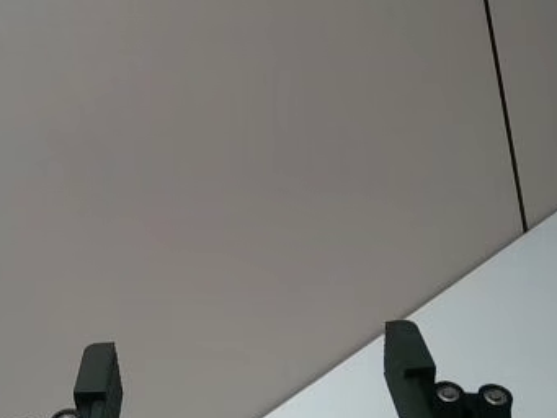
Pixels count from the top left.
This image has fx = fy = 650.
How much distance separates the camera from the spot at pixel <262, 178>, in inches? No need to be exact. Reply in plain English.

The camera sees the spot at pixel <262, 178> at a depth of 15 in.

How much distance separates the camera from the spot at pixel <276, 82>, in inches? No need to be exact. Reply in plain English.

The camera sees the spot at pixel <276, 82> at a depth of 15 in.

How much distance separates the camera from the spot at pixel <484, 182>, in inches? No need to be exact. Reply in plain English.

The camera sees the spot at pixel <484, 182> at a depth of 19 in.

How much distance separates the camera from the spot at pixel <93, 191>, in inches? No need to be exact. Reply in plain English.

The camera sees the spot at pixel <93, 191> at a depth of 13 in.

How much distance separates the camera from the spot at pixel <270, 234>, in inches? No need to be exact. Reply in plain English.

The camera sees the spot at pixel <270, 234> at a depth of 16 in.

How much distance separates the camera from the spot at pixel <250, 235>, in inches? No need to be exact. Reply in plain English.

The camera sees the spot at pixel <250, 235> at a depth of 15 in.

